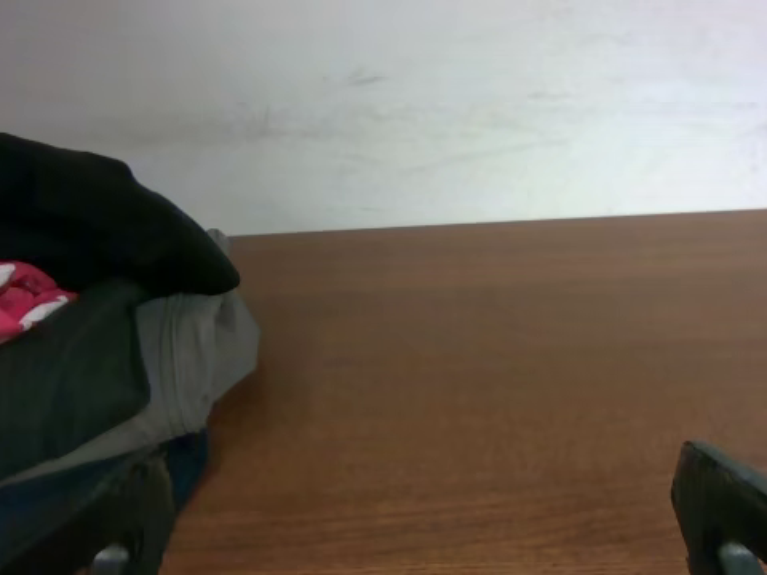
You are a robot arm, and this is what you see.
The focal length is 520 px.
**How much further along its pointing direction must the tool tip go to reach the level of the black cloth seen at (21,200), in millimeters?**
The black cloth seen at (21,200) is 187 millimeters ahead.

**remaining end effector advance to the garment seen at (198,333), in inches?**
Something like 8.0 inches.

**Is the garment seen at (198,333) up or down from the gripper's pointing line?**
In the gripper's own frame, the vertical direction toward the garment seen at (198,333) is down.

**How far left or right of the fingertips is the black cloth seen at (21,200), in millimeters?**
Approximately 210 millimeters left.

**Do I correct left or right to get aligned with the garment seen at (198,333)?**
Left, judging by the image.

